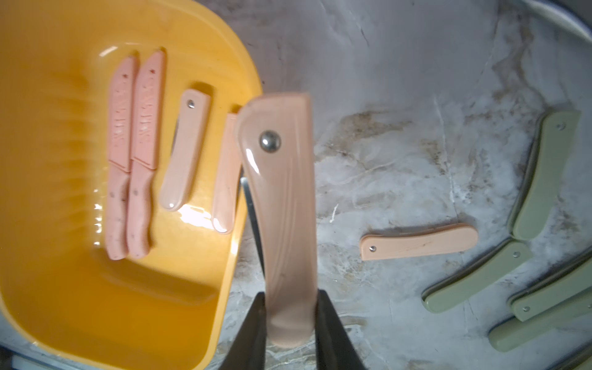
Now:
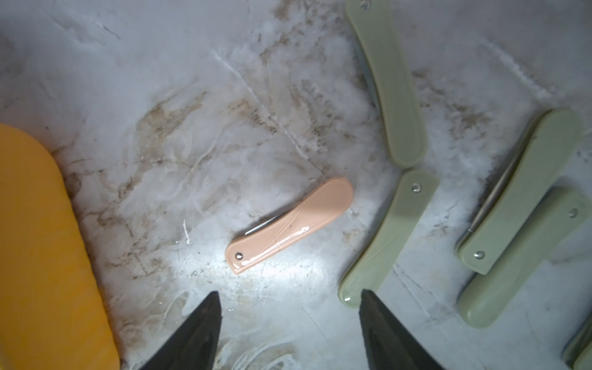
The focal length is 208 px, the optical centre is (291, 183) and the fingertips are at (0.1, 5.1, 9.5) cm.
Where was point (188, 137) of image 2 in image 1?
[377, 147]
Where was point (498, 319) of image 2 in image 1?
[512, 350]
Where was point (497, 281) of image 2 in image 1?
[527, 328]
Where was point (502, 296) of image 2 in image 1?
[525, 338]
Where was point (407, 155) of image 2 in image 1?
[524, 233]
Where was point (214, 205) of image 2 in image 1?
[367, 204]
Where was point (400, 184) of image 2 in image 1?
[506, 247]
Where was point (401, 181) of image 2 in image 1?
[507, 246]
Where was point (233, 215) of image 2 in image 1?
[377, 217]
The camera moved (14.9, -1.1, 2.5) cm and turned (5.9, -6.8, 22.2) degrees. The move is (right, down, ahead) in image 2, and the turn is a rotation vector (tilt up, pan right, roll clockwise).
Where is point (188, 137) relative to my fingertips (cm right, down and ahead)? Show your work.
In image 1: (377, 147)
Lens distortion: small
Corrected for the turn = (377, 147) rotated by (-5.9, 6.8, -22.2) degrees = (388, 131)
Shift in x = 388 − 188 = 200 px
Pixels from centre = 388 − 291 = 97 px
Depth = (focal length × move right − pixels from centre × move ahead) / shift = (208 × 14.9 − 97 × 2.5) / 200 = (3099.2 − 242.5) / 200 = 2856.7 / 200 = 14.3 cm
Right of the camera ≈ -7.1 cm
Down from the camera ≈ -3.0 cm
Offset = (right, down, depth) − fingertips = (-7.1, -3.0, 14.3) − (0.1, 5.1, 9.5) = (-7.2, -8.1, 4.8) cm
Between the fingers? no
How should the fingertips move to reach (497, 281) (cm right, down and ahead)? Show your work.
In image 1: (527, 328)
Lens distortion: small
Corrected for the turn = (527, 328) rotated by (-5.9, 6.8, -22.2) degrees = (667, 258)
Shift in x = 667 − 497 = 170 px
Pixels from centre = 667 − 291 = 376 px
Depth = (focal length × move right − pixels from centre × move ahead) / shift = (208 × 14.9 − 376 × 2.5) / 170 = (3099.2 − 940) / 170 = 2159.2 / 170 = 12.7 cm
Right of the camera ≈ 12.6 cm
Down from the camera ≈ 5.6 cm
Offset = (right, down, depth) − fingertips = (12.6, 5.6, 12.7) − (0.1, 5.1, 9.5) = (12.5, 0.5, 3.2) cm
Between the fingers? no
